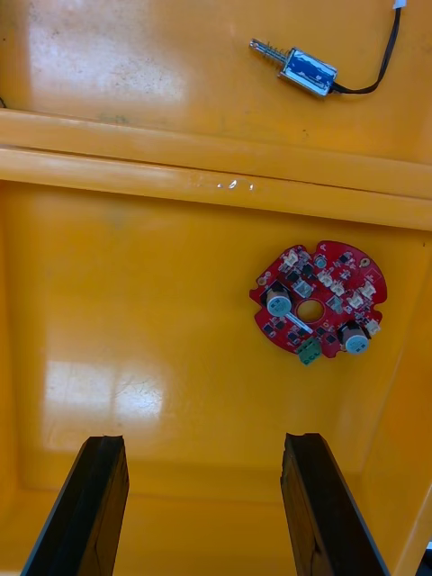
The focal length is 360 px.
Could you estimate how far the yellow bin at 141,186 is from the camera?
17.0 cm
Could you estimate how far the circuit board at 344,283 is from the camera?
24.0 cm
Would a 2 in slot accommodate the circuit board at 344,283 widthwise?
No
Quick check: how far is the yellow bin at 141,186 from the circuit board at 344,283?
15.1 cm
